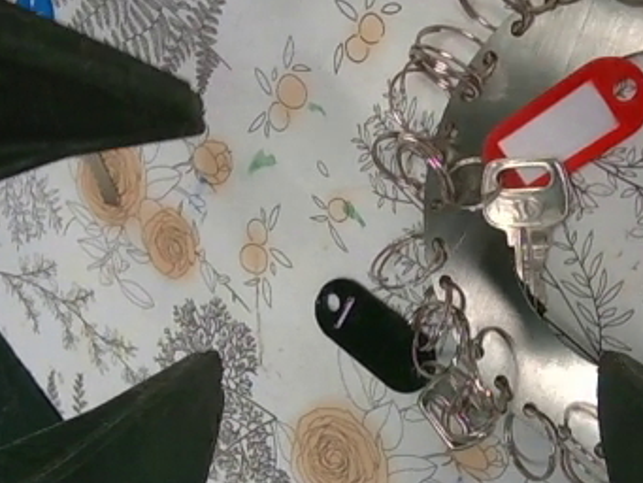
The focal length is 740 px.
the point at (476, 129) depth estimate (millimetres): 212
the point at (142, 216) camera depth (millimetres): 305
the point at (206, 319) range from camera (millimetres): 290
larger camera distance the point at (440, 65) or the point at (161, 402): point at (440, 65)
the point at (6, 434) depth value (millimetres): 385
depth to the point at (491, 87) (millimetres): 209
